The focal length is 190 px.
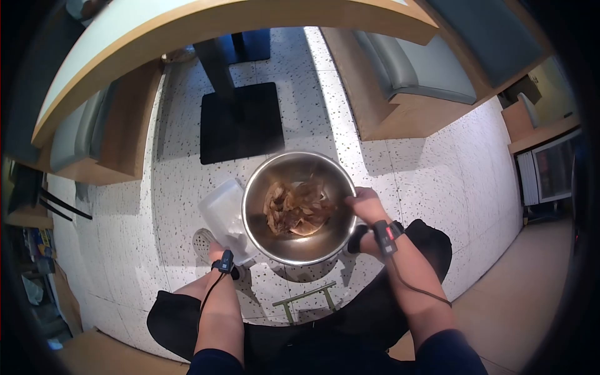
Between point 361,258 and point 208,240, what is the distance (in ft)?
2.17

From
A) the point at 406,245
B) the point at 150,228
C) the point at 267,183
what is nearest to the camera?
the point at 406,245

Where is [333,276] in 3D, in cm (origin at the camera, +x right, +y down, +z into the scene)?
(16.8, 40.5, 75.9)

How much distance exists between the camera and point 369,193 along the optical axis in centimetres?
43.0

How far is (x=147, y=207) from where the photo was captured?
738 mm

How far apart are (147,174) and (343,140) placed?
39.11 inches

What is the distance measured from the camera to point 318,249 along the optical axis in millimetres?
535

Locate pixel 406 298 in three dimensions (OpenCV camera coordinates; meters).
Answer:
(0.213, 0.219, 0.273)

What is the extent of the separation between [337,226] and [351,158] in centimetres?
39.9

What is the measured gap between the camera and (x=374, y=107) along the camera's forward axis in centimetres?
71.5

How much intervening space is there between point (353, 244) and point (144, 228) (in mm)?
1002

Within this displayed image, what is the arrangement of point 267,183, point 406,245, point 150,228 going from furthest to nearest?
point 150,228
point 267,183
point 406,245

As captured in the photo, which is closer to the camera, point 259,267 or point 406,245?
point 406,245

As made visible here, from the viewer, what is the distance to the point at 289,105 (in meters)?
0.86

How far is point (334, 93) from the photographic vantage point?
886 millimetres

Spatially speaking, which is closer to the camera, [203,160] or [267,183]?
[267,183]

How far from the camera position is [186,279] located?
70.3 cm

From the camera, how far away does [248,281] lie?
73.6cm

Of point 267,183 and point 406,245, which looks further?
point 267,183

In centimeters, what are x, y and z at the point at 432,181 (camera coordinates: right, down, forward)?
(74.5, -1.6, 84.9)

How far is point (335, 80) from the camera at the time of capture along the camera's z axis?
0.90 meters

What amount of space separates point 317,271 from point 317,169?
0.45 meters

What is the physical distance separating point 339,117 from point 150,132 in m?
1.00
